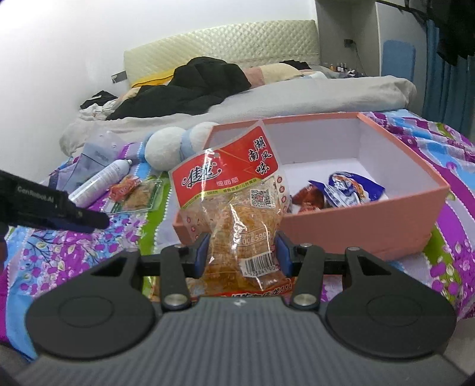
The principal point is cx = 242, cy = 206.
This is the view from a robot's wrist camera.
Q: From the gripper camera's point of view, where exactly is the white-and-blue plush toy? Please answer with x, y, z in cm using the axes x right, y forward, z up.
A: -17.3, 50.6, 8.9
Q: Estimate where the red label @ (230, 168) is relative to the camera in 3D, returning x, y, z in cm with axes x right, y forward, z up.
A: -0.9, 17.5, 1.3
